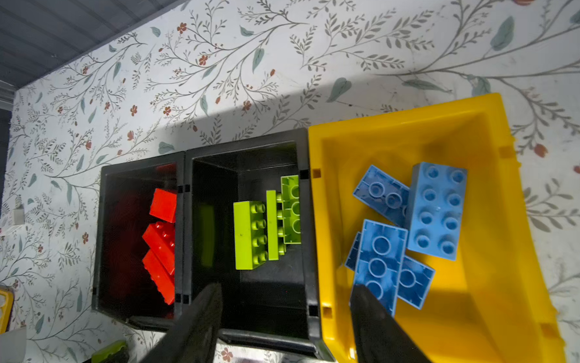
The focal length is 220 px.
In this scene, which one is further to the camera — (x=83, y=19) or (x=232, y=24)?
(x=83, y=19)

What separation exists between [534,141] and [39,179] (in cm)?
72.5

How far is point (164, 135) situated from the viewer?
1.066ft

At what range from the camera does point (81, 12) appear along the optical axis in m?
0.360

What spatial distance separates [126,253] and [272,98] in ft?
0.785

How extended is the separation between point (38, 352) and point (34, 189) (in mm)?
265

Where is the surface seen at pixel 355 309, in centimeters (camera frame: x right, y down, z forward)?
(2.7, 4.9, 9.4)

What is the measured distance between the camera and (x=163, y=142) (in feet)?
1.063

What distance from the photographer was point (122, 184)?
0.252m

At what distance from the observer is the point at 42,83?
45.3 centimetres

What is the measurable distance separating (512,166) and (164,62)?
42.7cm

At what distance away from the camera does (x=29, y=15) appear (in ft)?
1.165

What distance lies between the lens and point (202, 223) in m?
0.209

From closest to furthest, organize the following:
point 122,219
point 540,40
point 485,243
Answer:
point 485,243 < point 540,40 < point 122,219

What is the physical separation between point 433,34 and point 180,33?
1.144ft

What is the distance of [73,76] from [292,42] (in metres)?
0.454

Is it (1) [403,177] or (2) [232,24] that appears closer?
(1) [403,177]

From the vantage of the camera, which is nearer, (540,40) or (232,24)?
(540,40)

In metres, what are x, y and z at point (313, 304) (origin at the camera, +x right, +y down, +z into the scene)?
(0.016, 0.079, 0.156)

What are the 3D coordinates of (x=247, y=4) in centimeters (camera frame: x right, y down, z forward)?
(-6.0, -23.3, 30.0)

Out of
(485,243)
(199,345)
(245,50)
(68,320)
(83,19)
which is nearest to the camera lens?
(199,345)

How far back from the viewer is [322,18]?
0.854 feet

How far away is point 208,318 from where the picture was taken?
0.277 feet
